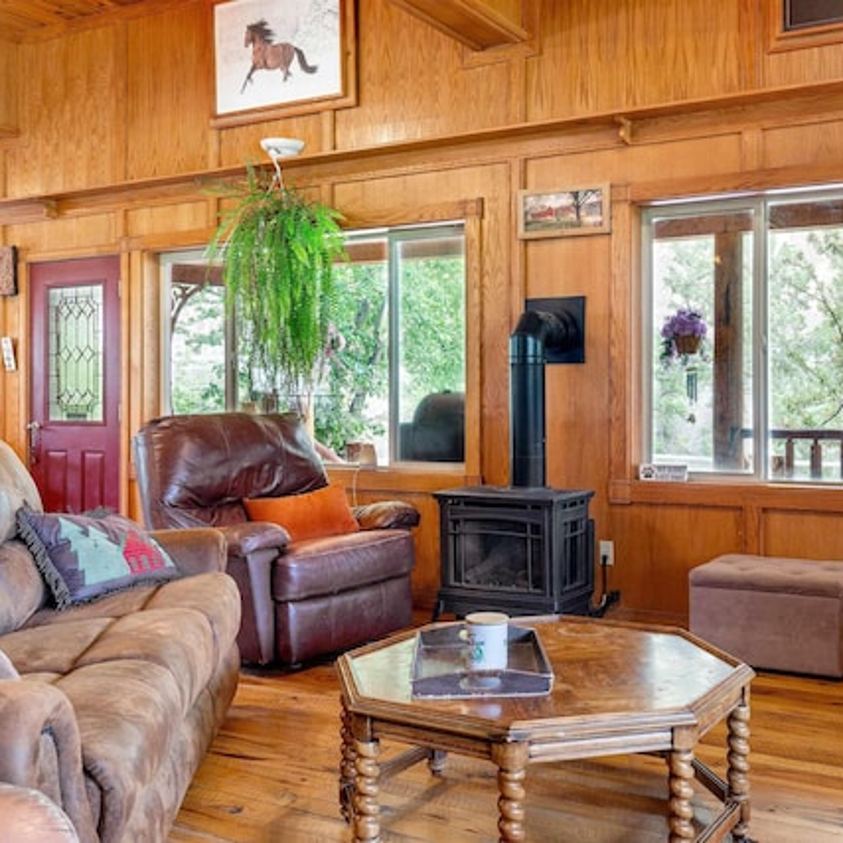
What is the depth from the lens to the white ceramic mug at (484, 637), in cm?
214.1
